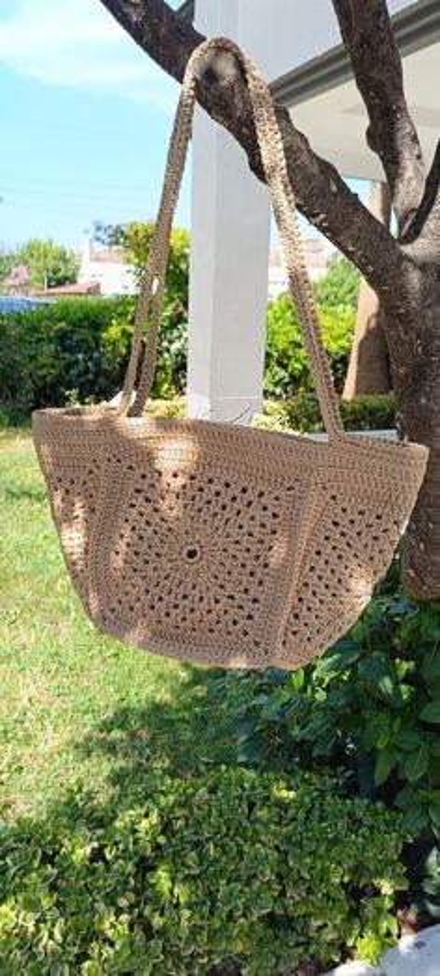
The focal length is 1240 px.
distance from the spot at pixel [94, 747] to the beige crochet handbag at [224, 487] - 2 ft
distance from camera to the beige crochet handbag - 4 ft
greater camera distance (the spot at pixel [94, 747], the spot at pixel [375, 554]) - the spot at pixel [94, 747]
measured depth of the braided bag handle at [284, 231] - 4 ft
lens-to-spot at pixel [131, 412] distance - 4 ft
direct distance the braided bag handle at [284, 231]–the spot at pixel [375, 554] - 1 ft
